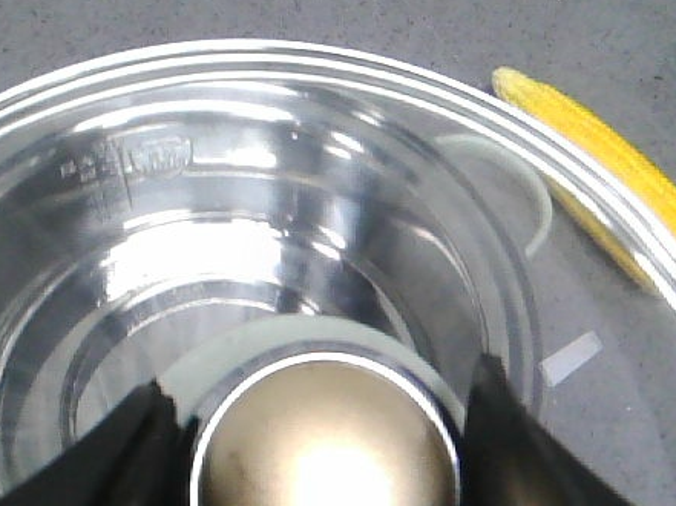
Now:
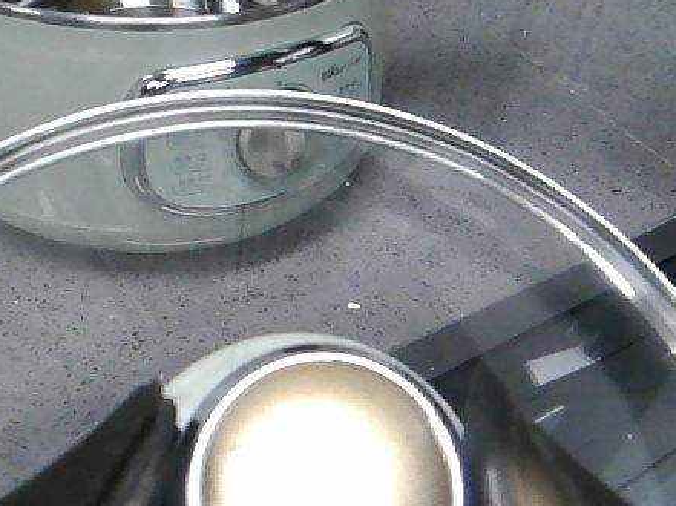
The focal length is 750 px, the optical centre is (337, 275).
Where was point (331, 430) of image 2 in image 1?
moved
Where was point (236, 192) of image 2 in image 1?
out of view
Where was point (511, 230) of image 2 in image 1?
out of view
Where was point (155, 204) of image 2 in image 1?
out of view
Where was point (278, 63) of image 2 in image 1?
out of view
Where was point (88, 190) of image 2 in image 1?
out of view
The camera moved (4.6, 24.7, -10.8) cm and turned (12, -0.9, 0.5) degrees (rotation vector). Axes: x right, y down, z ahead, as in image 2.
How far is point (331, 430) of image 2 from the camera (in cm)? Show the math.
Match in image 1: it moved, so can't triangulate
Depth ≈ 10.8 cm
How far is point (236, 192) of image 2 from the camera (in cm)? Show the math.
Match in image 1: out of view, so can't triangulate
Depth ≈ 33.3 cm
